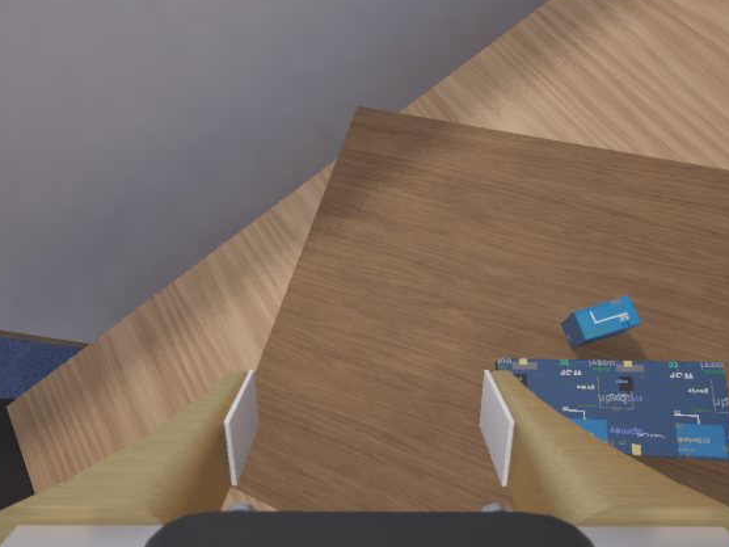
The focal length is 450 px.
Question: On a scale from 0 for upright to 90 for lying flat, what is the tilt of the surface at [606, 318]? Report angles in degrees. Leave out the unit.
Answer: 90

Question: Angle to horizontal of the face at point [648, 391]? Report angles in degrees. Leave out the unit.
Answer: 0

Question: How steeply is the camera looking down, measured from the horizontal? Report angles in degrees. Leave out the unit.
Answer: 69

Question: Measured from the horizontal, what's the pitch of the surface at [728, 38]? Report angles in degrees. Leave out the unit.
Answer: 0

